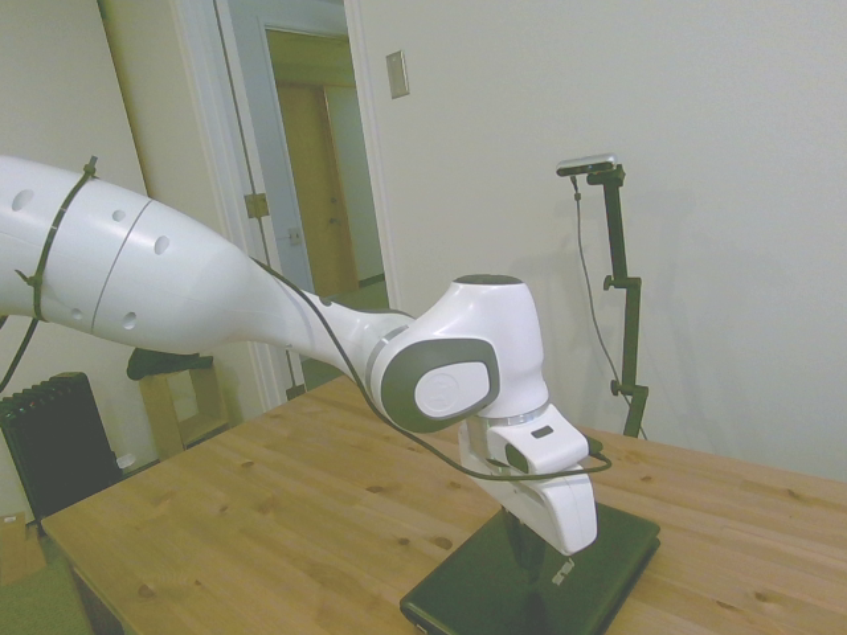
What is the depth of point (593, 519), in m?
0.465
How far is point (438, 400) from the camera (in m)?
0.442
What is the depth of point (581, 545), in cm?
46.1
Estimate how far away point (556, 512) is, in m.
0.454
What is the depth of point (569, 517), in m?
0.455
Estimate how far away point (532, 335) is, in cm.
48.2
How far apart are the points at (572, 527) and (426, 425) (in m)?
0.157
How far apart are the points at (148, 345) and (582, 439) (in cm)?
36.9
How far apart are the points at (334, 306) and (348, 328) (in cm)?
2.8
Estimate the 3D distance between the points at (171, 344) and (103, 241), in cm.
8.4
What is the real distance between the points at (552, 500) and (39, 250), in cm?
42.5
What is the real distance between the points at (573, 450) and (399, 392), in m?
0.166
